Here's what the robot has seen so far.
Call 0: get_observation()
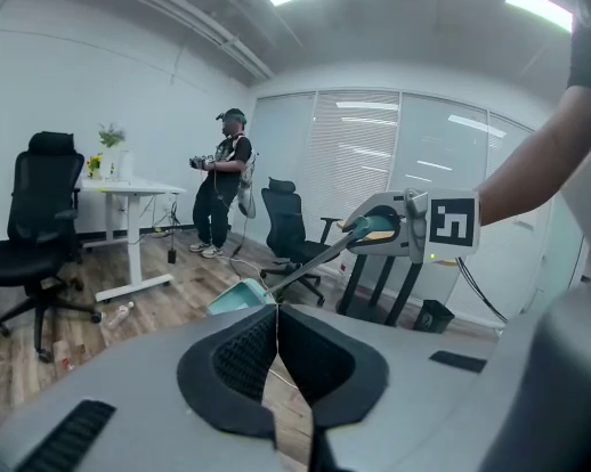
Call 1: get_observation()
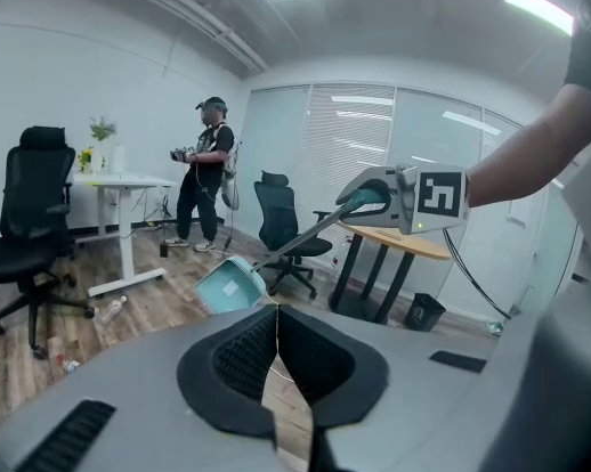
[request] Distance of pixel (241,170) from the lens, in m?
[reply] 2.6
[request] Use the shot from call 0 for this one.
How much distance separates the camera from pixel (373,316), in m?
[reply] 1.5
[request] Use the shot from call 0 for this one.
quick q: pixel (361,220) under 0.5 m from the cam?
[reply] Yes
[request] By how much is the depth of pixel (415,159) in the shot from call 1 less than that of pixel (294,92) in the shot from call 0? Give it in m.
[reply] 0.4
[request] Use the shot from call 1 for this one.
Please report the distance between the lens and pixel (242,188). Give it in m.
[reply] 2.6
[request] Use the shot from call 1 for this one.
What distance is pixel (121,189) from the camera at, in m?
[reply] 0.7
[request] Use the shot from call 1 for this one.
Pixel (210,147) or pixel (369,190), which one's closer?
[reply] pixel (369,190)
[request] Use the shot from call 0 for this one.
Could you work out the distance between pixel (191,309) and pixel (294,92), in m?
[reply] 2.9
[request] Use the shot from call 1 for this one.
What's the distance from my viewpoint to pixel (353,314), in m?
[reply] 1.4
